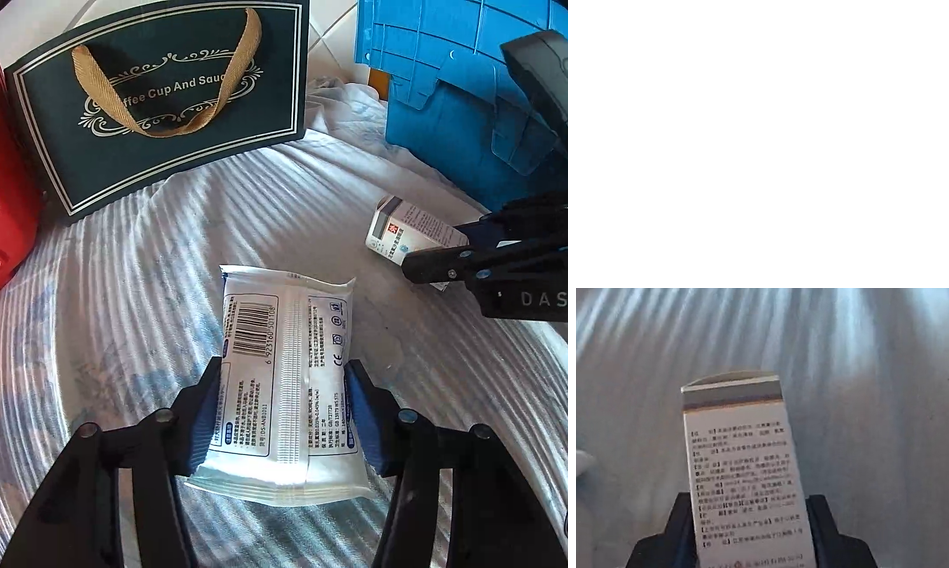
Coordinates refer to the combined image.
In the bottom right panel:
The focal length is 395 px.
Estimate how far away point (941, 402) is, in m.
0.136
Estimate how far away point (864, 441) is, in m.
0.135
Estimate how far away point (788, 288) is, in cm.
17.0
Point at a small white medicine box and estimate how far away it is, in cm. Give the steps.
Position in the image: (743, 471)
Edge pixels: (691, 492), (799, 473)
Span in pixels = √((799 − 691)² + (492 − 473)²) = 110 px
True span ≈ 2.9 cm
Depth = focal length × true span / span in pixels = 395 × 2.9 / 110 = 10.4 cm
